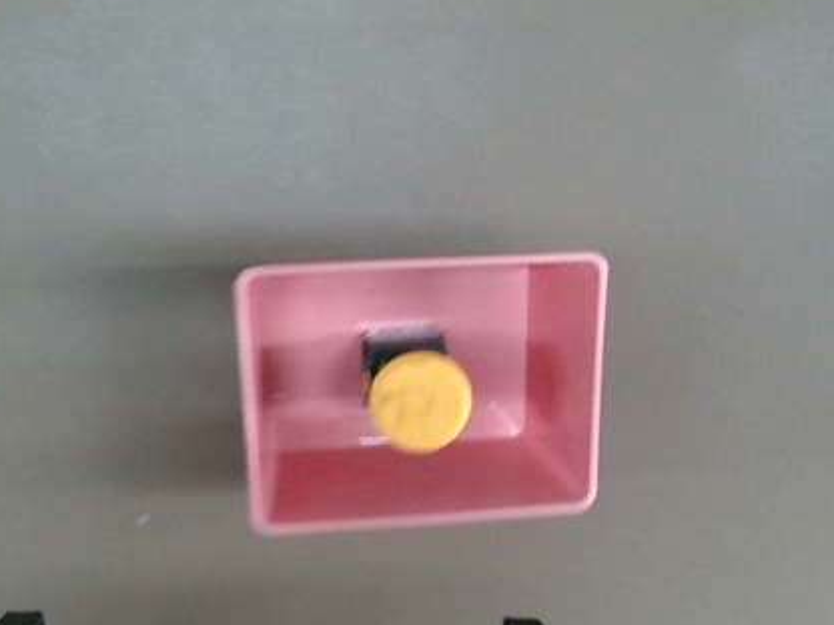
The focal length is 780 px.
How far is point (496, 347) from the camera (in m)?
0.375
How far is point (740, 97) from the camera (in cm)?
35.9
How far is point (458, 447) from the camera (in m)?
0.380
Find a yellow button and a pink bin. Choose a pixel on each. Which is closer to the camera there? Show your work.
Yellow button: pixel (422, 393), depth ≈ 29.3 cm
Pink bin: pixel (520, 317), depth ≈ 37.2 cm
Compare the depths: 29.3 < 37.2
Answer: yellow button
